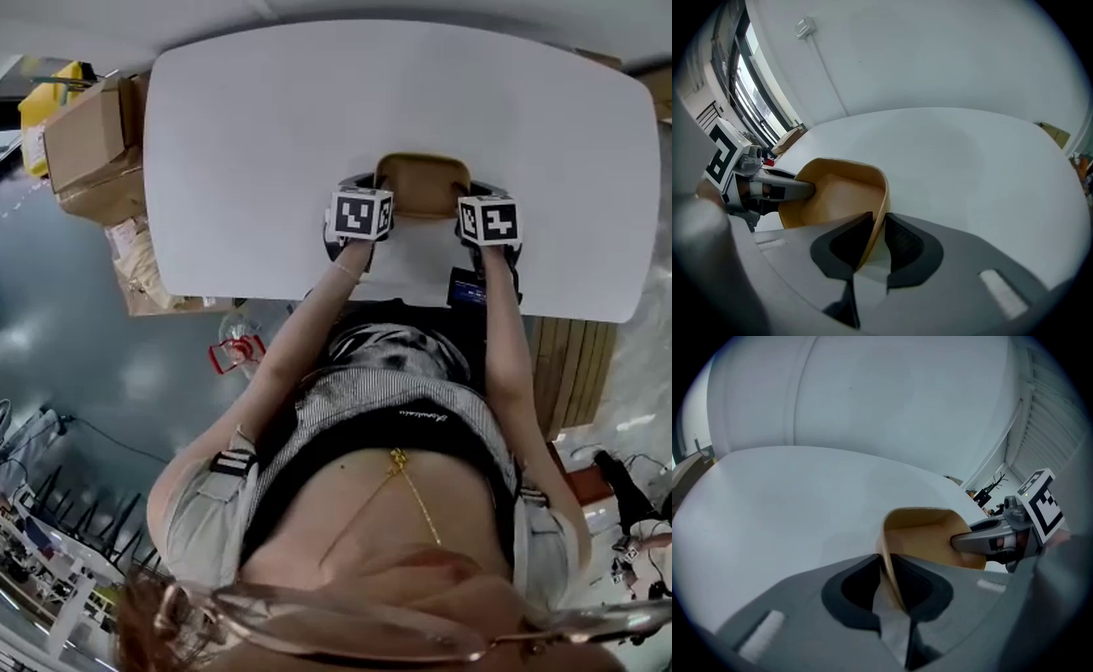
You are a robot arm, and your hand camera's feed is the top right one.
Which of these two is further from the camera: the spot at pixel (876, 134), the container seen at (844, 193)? the spot at pixel (876, 134)
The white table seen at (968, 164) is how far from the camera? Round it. 14 centimetres
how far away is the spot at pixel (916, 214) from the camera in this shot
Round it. 12 centimetres
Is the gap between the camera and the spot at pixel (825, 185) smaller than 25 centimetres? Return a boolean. true
